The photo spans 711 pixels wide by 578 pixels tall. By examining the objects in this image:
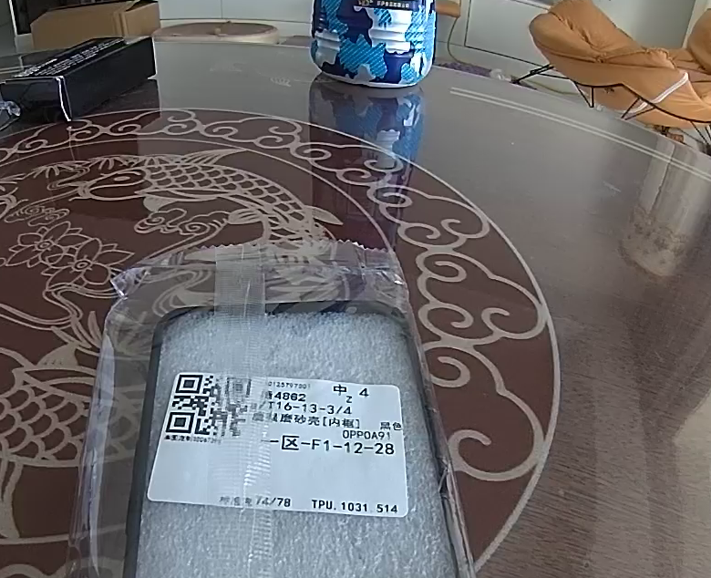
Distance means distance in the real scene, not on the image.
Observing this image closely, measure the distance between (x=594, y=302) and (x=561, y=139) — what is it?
0.622 ft

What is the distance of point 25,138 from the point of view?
304 mm

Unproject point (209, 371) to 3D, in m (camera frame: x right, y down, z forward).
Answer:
(-0.039, 0.021, 0.144)

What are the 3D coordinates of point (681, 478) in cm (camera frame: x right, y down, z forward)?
(10.6, 5.1, 15.1)

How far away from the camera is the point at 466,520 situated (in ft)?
0.43

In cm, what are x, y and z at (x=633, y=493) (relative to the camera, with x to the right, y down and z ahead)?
(8.4, 5.4, 14.4)

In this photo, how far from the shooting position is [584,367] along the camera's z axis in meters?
0.18

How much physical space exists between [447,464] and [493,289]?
91 mm

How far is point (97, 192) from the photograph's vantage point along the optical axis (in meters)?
0.24

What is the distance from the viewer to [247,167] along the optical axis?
0.881 feet

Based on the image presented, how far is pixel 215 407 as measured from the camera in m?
0.13

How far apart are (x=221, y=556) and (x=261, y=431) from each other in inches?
1.34

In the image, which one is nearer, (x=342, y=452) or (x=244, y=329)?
(x=342, y=452)

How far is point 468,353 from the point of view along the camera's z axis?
0.588 feet

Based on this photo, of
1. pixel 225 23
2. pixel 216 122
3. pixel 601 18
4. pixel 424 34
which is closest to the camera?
pixel 216 122

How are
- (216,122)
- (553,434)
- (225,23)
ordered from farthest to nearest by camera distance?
(225,23) → (216,122) → (553,434)

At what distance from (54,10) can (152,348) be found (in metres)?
3.23

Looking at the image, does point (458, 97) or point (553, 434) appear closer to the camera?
point (553, 434)

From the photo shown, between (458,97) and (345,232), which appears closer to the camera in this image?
(345,232)

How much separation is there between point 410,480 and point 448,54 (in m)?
2.72

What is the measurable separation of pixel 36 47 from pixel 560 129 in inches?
123.56

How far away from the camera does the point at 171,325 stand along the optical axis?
159mm

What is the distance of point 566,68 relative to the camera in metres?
1.65
